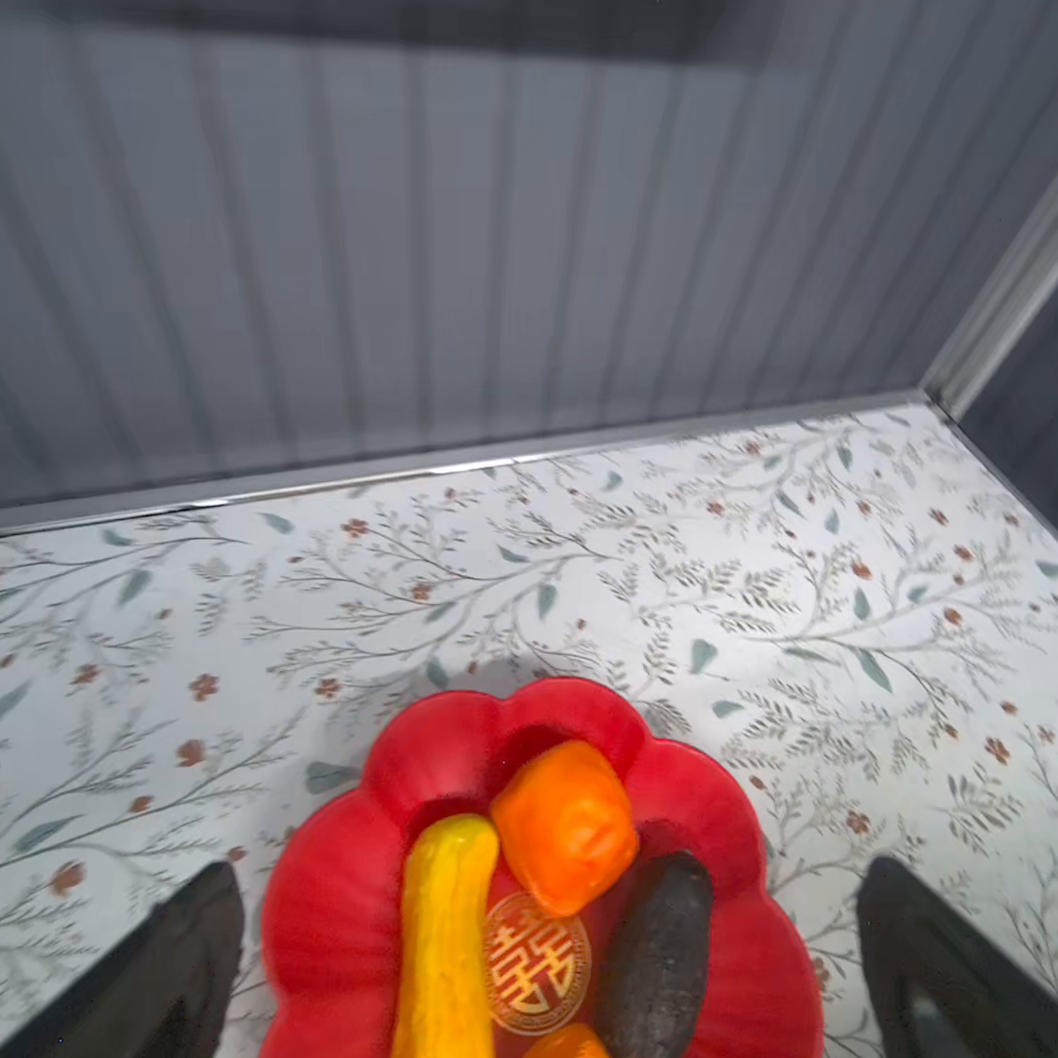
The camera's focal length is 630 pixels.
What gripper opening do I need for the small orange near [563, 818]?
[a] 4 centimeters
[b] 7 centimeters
b
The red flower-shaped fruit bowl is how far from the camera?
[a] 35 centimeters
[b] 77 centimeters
a
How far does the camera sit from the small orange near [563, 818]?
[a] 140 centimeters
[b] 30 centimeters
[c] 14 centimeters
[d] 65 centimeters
b
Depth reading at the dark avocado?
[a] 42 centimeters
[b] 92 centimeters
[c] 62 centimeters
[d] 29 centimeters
d
